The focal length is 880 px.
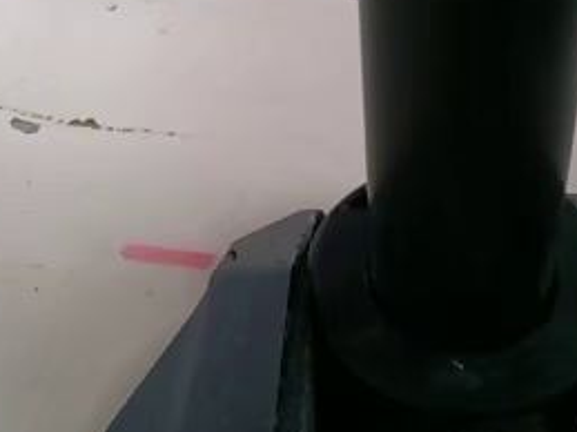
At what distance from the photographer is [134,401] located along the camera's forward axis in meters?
0.067

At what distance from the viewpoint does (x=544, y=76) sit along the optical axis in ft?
0.194

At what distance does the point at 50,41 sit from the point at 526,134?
0.094m

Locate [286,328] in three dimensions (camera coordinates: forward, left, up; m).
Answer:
(0.070, 0.000, -0.009)

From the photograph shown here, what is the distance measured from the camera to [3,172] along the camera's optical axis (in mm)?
121

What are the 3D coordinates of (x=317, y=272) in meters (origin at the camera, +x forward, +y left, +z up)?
(0.079, -0.003, -0.005)

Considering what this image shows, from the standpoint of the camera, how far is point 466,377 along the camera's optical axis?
7.1 centimetres

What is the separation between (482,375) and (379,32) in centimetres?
2.9

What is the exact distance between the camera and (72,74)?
131 millimetres

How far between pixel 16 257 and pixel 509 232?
68mm

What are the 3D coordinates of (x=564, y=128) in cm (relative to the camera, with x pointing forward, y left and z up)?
(6.3, -2.0, 0.6)

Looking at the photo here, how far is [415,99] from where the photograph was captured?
0.202 feet

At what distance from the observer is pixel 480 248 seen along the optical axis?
6.7cm

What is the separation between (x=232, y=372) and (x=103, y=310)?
0.045m

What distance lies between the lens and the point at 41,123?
0.126 meters

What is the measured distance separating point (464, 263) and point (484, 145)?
0.011m

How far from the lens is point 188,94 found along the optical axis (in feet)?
0.421
